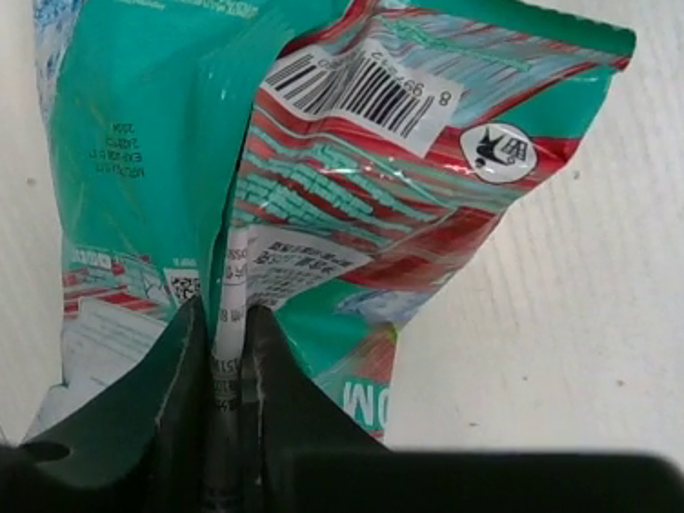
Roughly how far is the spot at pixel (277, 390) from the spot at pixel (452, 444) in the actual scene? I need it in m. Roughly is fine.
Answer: approx. 0.14 meters
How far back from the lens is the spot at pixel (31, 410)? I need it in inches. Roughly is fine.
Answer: approx. 9 inches
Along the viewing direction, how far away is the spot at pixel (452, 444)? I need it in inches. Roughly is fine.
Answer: approx. 9 inches
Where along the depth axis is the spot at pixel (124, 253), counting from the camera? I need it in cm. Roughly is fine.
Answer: approx. 15 centimeters
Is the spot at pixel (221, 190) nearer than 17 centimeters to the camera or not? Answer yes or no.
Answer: yes
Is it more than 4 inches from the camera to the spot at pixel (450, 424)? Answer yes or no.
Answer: yes
